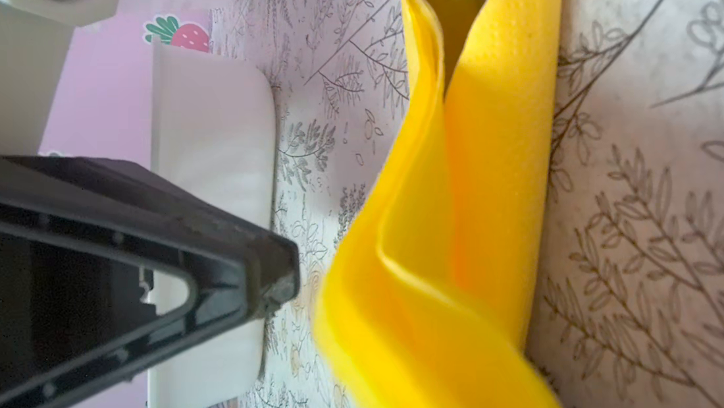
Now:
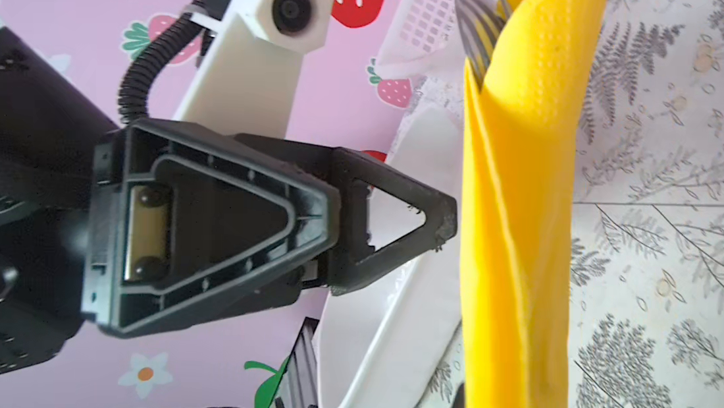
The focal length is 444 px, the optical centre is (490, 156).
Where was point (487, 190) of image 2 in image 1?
moved
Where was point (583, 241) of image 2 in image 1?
[318, 120]
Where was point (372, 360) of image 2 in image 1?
hidden
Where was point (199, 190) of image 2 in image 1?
moved
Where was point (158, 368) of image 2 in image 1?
out of view
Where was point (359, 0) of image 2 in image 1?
out of view
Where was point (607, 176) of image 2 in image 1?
[320, 33]
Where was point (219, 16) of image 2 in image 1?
moved
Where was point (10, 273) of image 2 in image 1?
moved
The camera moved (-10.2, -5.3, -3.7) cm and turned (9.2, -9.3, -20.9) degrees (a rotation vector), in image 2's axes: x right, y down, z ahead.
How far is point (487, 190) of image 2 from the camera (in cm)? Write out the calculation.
Match in image 1: it moved, so can't triangulate
Depth by eye ≈ 7.5 cm
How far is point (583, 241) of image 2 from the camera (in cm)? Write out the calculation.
Match in image 1: (318, 120)
Lens distortion: small
With the camera's turn undone = (318, 120) rotated by (-9.2, 9.3, 20.9) degrees = (406, 147)
Shift in x = 406 − 583 = -177 px
Pixels from centre = 406 − 490 = -84 px
Depth = (focal length × move right − pixels from centre × move ahead) / shift = (444 × (-10.2) − (-84) × (-3.7)) / (-177) = (-4528.8 − 310.8) / (-177) = -4839.6 / (-177) = 27.3 cm
